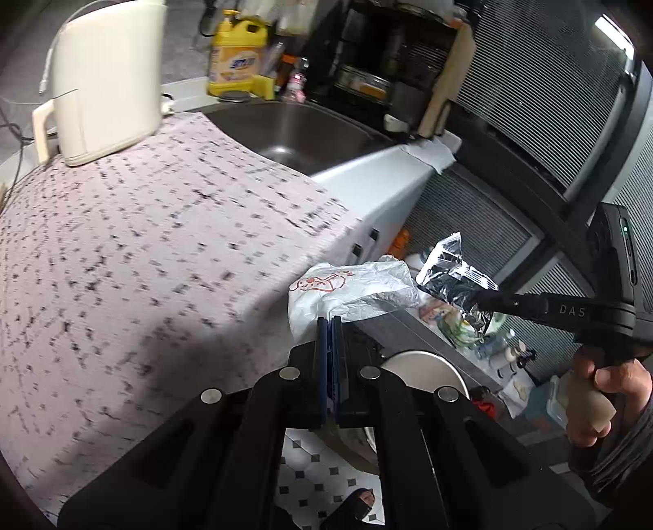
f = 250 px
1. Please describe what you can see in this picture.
Your black gripper is holding a white bag with red markings beside a speckled tabletop in a kitchen, with a sink, an electric kettle, and a person's hand on a black handheld device nearby.
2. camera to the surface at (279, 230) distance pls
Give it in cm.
Around 24.3 cm
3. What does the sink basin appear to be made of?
Stainless steel
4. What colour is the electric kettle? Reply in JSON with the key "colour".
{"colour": "white"}
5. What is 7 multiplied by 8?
7 multiplied by 8 is 56.
